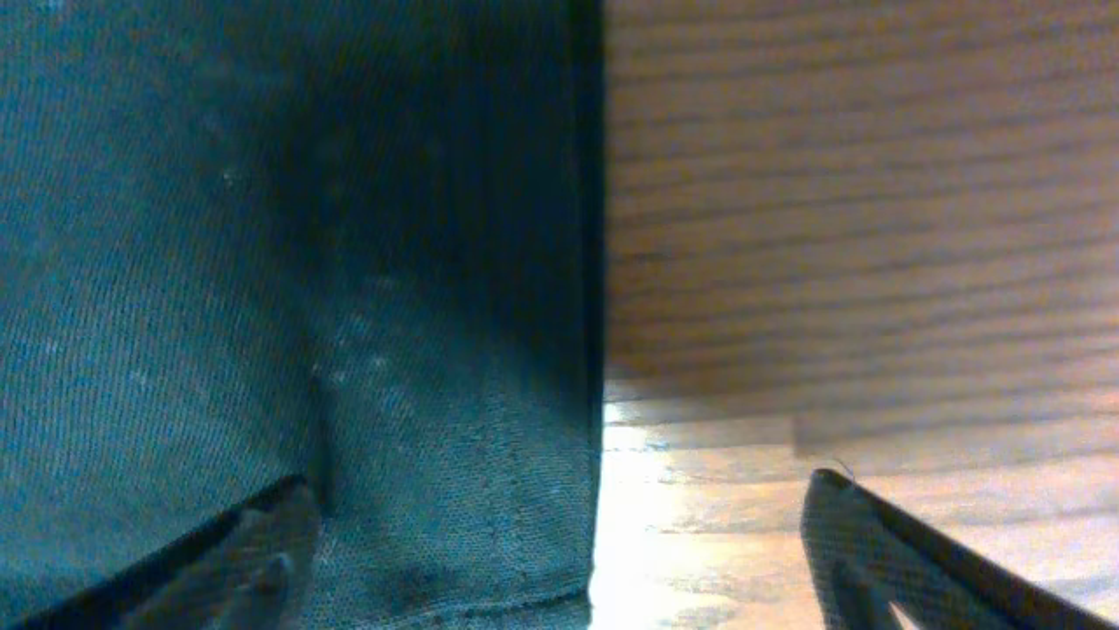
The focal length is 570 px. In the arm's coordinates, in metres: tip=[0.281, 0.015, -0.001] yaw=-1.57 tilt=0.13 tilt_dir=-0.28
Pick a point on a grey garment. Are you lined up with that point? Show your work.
Grey garment: pixel (292, 307)
Where the gripper would land: (551, 480)
Error right in the picture ≈ -0.042 m
Error up in the picture ≈ 0.035 m
Picture right, in the arm's axes = (cos(yaw), sin(yaw)) = (cos(-1.57), sin(-1.57)) = (0.001, -1.000)
Picture up, in the arm's axes = (-sin(yaw), cos(yaw)) = (1.000, 0.001)
Move = error right × picture right + error up × picture up = -0.042 × (0.001, -1.000) + 0.035 × (1.000, 0.001) = (0.035, 0.042) m
Target = tip + move = (0.281, 0.015) + (0.035, 0.042) = (0.316, 0.057) m
Length of the move = √(0.035² + 0.042²) = 0.055 m
Lined up (within 0.02 m)? 0.055 ≥ 0.02, so no
